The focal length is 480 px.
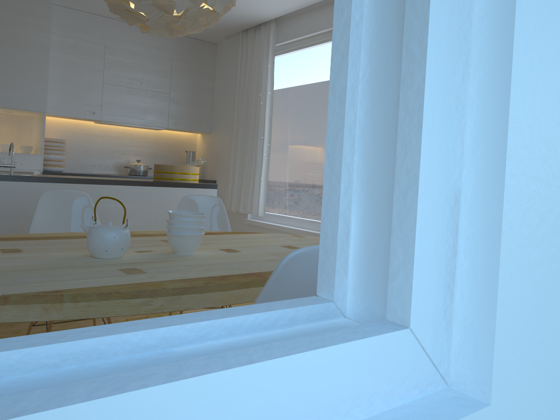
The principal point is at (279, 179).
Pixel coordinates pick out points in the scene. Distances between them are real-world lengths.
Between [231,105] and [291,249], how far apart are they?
398 centimetres

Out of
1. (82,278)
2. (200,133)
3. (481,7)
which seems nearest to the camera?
(481,7)

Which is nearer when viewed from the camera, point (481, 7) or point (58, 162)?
point (481, 7)

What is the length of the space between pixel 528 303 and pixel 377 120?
3.8 inches

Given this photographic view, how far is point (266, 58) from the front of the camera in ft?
17.2

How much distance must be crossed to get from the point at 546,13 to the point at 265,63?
520 centimetres

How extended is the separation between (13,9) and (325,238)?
17.7ft

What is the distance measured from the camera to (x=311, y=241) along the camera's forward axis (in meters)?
2.46

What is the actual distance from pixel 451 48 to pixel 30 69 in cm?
533

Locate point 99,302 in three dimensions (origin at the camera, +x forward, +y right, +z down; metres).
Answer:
(1.23, -0.46, 0.31)

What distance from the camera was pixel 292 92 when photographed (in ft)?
16.7

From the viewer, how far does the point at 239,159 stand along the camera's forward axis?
18.2 feet

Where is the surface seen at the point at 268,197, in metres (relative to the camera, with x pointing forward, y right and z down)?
(5.36, -0.13, 0.20)

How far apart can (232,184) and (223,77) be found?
1.42m

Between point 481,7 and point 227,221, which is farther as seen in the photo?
point 227,221

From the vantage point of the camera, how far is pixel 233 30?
5619 millimetres

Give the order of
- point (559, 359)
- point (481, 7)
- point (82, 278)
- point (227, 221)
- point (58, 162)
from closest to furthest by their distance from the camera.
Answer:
point (481, 7)
point (559, 359)
point (82, 278)
point (227, 221)
point (58, 162)

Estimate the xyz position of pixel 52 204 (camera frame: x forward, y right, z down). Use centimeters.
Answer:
(262, -123, 13)

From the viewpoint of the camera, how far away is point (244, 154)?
5.40m

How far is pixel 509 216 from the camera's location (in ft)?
0.61

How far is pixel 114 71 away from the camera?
17.9 feet

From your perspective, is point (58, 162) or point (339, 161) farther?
point (58, 162)

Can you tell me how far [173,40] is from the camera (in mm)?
5884
